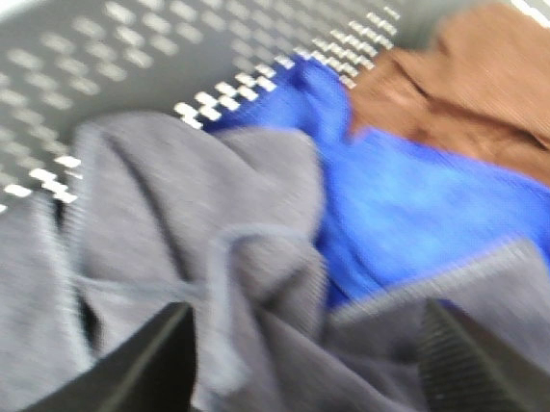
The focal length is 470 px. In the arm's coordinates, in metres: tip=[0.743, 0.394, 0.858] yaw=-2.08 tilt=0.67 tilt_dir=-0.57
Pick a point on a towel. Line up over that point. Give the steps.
Towel: pixel (192, 221)
Going straight down, the gripper lands at: (296, 341)
Offset right in the image: about -0.040 m
Offset up in the image: about 0.043 m
Image right, in the arm's axes = (cos(yaw), sin(yaw)) = (cos(-2.08), sin(-2.08)) = (-0.487, -0.873)
Image up, in the arm's axes = (-sin(yaw), cos(yaw)) = (0.873, -0.487)
Move = offset right * image right + offset up * image up = -0.040 * (-0.487, -0.873) + 0.043 * (0.873, -0.487) = (0.057, 0.014) m
Goal = tip + move = (0.743, 0.394) + (0.057, 0.014) = (0.800, 0.408) m
Length of the move = sqrt(0.057^2 + 0.014^2) = 0.059 m
Lined up before the move (within 0.02 m)? 0.059 >= 0.02, so no
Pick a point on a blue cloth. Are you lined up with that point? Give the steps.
Blue cloth: pixel (434, 213)
Going straight down, the gripper lands at: (296, 341)
Offset right in the image: about 0.063 m
Offset up in the image: about 0.058 m
Image right, in the arm's axes = (cos(yaw), sin(yaw)) = (cos(-2.08), sin(-2.08)) = (-0.487, -0.873)
Image up, in the arm's axes = (-sin(yaw), cos(yaw)) = (0.873, -0.487)
Move = offset right * image right + offset up * image up = 0.063 * (-0.487, -0.873) + 0.058 * (0.873, -0.487) = (0.020, -0.083) m
Goal = tip + move = (0.743, 0.394) + (0.020, -0.083) = (0.763, 0.311) m
Length of the move = sqrt(0.020^2 + (-0.083)^2) = 0.085 m
Lined up (within 0.02 m)? 0.085 >= 0.02, so no
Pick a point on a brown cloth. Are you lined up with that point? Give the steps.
Brown cloth: pixel (502, 87)
Going straight down, the gripper lands at: (296, 341)
Offset right in the image: about 0.092 m
Offset up in the image: about 0.113 m
Image right, in the arm's axes = (cos(yaw), sin(yaw)) = (cos(-2.08), sin(-2.08)) = (-0.487, -0.873)
Image up, in the arm's axes = (-sin(yaw), cos(yaw)) = (0.873, -0.487)
Move = offset right * image right + offset up * image up = 0.092 * (-0.487, -0.873) + 0.113 * (0.873, -0.487) = (0.054, -0.135) m
Goal = tip + move = (0.743, 0.394) + (0.054, -0.135) = (0.797, 0.259) m
Length of the move = sqrt(0.054^2 + (-0.135)^2) = 0.145 m
Lined up (within 0.02 m)? 0.145 >= 0.02, so no
